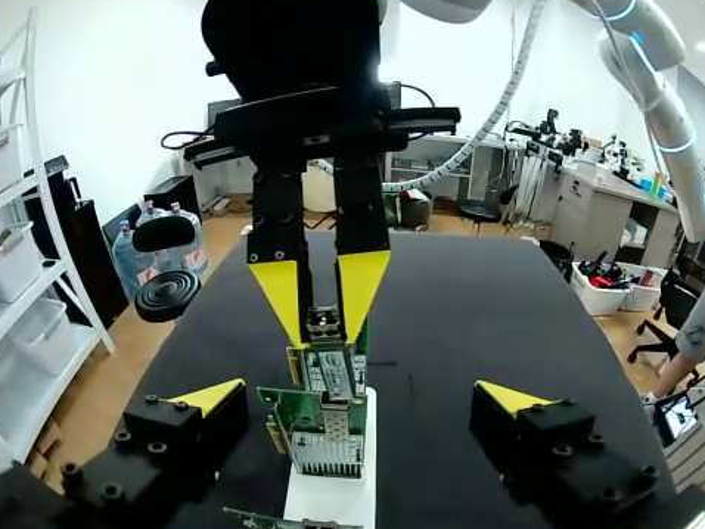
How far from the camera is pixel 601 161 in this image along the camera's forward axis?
2.09 m

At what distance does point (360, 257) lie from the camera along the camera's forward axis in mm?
139

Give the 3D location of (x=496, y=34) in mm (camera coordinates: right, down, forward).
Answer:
(1308, -2138, 2048)

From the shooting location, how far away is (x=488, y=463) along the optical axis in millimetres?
243

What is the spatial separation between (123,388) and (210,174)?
2.51 metres

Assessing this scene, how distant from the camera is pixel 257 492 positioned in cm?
22.1

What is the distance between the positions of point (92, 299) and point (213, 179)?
83.21 inches

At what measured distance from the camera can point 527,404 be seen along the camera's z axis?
0.255 feet

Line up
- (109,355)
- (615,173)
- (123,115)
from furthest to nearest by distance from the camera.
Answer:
(615,173) → (123,115) → (109,355)

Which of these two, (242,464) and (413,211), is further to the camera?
(413,211)

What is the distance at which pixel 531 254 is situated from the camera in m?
0.60

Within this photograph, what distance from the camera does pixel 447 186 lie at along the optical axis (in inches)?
109.02

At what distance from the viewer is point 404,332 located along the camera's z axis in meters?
0.41

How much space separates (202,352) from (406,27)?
296.7 centimetres

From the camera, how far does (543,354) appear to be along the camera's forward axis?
36.2cm

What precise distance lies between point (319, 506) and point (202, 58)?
3.57 metres

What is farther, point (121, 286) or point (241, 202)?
point (241, 202)

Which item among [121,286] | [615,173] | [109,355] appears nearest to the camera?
[109,355]

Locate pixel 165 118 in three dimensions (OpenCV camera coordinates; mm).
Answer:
(-1663, -1309, 2180)

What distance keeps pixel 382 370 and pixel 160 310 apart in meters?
1.04

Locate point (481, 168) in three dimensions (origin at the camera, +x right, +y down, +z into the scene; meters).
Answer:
(1.166, -0.877, 2.555)

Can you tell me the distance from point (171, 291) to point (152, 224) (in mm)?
327

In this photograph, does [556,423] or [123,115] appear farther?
[123,115]
